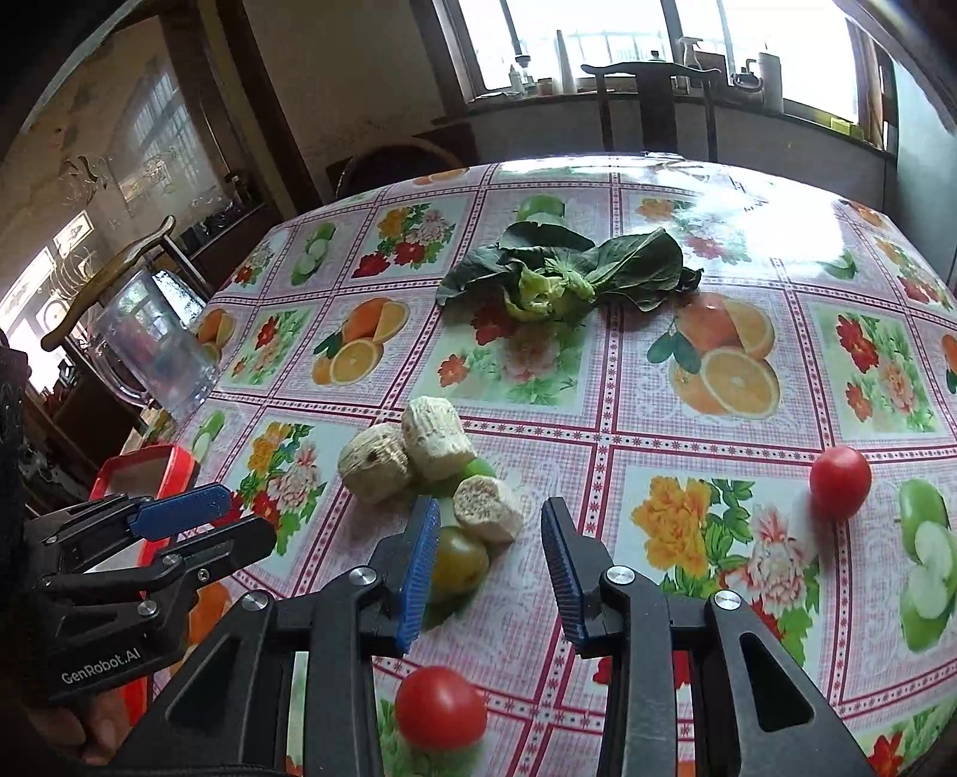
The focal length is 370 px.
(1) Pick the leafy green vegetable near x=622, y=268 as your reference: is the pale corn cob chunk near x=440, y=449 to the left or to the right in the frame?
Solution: left
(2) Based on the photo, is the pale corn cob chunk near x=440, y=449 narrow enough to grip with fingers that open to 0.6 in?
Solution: Nope.
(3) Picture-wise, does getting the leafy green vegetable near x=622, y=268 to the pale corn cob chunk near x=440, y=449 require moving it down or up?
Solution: down
